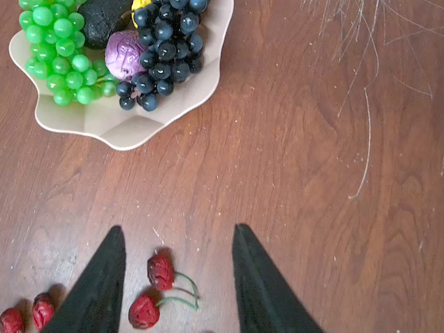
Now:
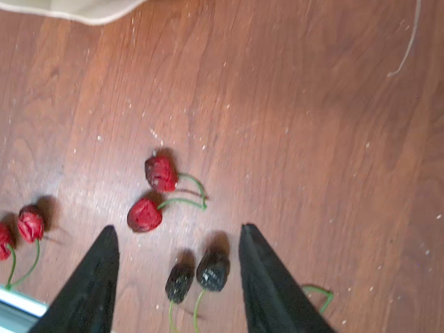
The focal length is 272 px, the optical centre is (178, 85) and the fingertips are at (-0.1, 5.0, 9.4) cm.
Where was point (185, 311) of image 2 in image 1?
out of view
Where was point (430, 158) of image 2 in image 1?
[387, 275]
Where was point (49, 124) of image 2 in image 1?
[68, 217]
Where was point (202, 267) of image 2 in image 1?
out of view
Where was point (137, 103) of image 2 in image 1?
[144, 205]
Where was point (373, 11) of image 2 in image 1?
[335, 143]
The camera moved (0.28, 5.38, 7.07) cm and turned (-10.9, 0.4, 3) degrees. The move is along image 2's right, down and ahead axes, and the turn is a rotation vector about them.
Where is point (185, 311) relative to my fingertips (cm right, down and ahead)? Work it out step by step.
In image 1: out of view, so can't triangulate
Estimated depth ≈ 24.5 cm
Right of the camera ≈ 0.7 cm
Down from the camera ≈ 19.1 cm
Offset = (right, down, depth) − fingertips = (0.7, 19.1, 24.5) − (-0.1, 5.0, 9.4) = (0.8, 14.1, 15.1) cm
Between the fingers? no
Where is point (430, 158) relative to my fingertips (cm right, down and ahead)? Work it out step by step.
In image 1: (387, 275)
Lens distortion: small
Without the rotation = (387, 275) rotated by (10.9, -0.4, -3) degrees = (371, 196)
Parallax in x = 371 − 430 = -59 px
Pixels from centre = 371 − 178 = 193 px
Depth = (focal length × move right − pixels from centre × move ahead) / parallax = (272 × 0.28 − 193 × 7.07) / (-59) = (76.16 − 1364.51) / (-59) = -1288.35 / (-59) = 21.8 cm
Right of the camera ≈ 20.4 cm
Down from the camera ≈ 5.4 cm
Offset = (right, down, depth) − fingertips = (20.4, 5.4, 21.8) − (-0.1, 5.0, 9.4) = (20.5, 0.4, 12.4) cm
Between the fingers? no
